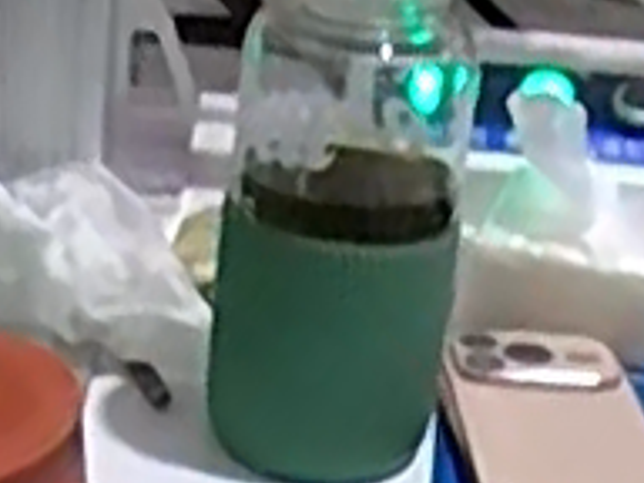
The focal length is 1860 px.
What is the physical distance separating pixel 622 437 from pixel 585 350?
0.182ft

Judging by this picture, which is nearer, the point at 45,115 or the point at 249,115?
the point at 249,115

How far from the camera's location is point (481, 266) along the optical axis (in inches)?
30.86

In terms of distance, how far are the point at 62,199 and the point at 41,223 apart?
2.3cm

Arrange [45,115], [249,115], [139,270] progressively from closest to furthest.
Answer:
[249,115] < [139,270] < [45,115]

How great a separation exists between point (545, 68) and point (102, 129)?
0.743 feet

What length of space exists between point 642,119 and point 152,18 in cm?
25.3

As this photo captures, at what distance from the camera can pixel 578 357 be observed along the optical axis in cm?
75.8

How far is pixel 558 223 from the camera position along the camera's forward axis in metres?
0.823

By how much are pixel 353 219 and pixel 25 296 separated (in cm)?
16.7

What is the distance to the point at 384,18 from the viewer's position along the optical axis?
67.5cm

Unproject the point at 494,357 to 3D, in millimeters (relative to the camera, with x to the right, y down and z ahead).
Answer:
(70, 47, 754)

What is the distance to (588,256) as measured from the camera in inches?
30.68

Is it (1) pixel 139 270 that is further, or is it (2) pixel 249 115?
(1) pixel 139 270

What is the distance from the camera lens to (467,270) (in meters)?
0.782

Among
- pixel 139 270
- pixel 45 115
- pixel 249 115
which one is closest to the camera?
pixel 249 115

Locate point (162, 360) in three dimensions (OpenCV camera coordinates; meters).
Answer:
(-0.063, 0.047, 0.736)

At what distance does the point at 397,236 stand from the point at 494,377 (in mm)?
115

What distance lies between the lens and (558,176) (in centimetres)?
80.9

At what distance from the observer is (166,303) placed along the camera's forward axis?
75.0cm

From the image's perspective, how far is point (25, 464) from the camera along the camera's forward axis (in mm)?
572

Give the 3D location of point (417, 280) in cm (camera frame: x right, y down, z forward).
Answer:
(3.4, 1.4, 65.7)
